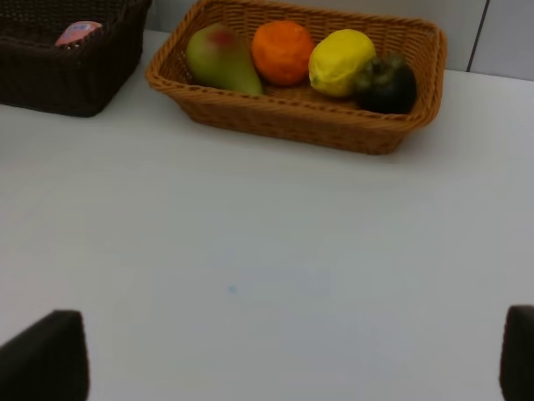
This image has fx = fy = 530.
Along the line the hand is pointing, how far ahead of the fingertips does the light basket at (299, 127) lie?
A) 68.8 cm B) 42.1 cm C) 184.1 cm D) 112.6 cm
B) 42.1 cm

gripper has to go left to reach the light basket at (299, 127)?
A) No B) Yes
A) No

